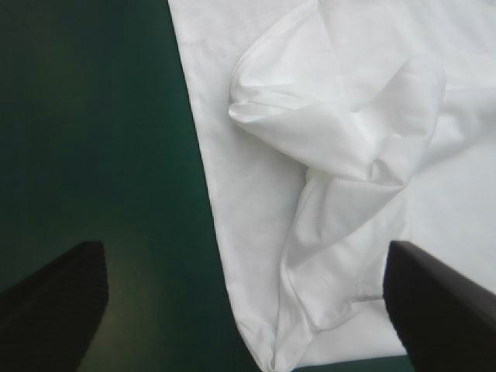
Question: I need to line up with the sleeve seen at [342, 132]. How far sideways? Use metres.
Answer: right by 0.063 m

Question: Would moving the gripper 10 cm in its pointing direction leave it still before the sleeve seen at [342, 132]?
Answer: yes

